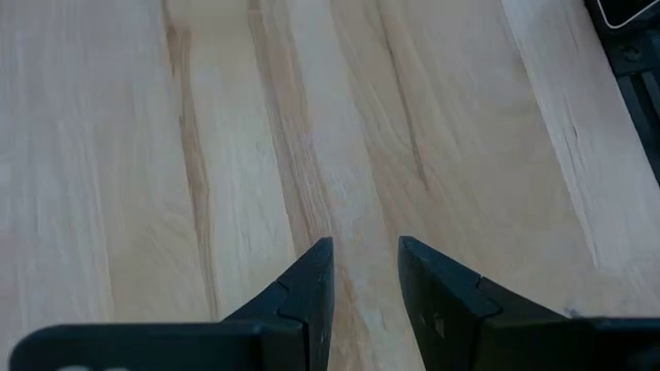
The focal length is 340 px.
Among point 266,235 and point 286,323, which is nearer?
point 286,323

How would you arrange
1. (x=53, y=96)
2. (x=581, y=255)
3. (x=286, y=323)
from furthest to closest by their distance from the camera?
(x=53, y=96), (x=581, y=255), (x=286, y=323)

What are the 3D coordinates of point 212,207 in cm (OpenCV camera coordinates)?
(-6.1, 0.9, 17.1)

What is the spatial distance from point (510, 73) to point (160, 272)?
21.1cm

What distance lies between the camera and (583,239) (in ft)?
0.540

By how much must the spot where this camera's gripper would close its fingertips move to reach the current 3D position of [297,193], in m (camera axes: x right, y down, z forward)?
(-0.028, -0.017, 0.062)

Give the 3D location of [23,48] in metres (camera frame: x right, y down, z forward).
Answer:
(-0.176, -0.080, 0.189)

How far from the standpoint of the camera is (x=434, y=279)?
76mm

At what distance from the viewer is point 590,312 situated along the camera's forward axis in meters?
0.159

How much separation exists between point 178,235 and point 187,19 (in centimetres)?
12.3

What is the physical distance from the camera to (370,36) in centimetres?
18.6

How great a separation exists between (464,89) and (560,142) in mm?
57

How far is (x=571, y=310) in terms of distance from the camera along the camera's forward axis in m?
0.159

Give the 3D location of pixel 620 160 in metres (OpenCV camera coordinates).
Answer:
(0.149, -0.015, 0.171)

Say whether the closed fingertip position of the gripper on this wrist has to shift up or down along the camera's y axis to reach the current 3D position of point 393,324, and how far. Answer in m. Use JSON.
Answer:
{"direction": "down", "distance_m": 0.045}

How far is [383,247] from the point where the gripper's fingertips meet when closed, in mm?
59

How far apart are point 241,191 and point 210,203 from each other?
1.7cm

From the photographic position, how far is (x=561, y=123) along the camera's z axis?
17.5 centimetres

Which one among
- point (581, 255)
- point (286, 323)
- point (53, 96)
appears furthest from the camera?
point (53, 96)

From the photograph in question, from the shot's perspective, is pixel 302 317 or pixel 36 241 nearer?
pixel 302 317

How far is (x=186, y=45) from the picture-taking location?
0.613 ft

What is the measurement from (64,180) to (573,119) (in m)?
0.272

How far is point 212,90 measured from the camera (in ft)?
0.597

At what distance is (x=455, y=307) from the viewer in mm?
67

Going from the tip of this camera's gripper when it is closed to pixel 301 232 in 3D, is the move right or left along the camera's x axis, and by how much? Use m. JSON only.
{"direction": "left", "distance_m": 0.026}

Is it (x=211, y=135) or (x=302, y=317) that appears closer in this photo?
(x=302, y=317)

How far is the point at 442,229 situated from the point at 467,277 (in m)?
0.095
